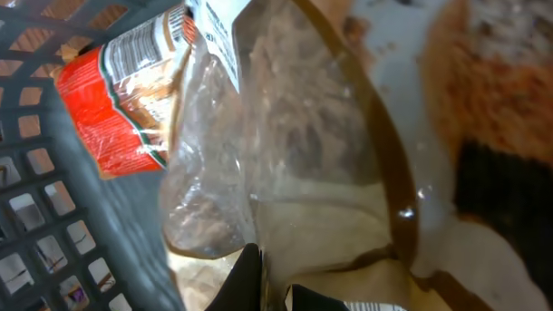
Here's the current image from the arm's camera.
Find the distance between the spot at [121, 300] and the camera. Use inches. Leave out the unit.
9.6

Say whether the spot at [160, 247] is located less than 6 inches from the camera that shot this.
No

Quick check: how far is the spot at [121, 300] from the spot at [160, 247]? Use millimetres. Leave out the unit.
59

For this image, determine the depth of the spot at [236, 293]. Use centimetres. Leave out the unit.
6.4

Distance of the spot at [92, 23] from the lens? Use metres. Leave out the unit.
0.163

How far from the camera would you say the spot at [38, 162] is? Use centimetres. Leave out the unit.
22.2

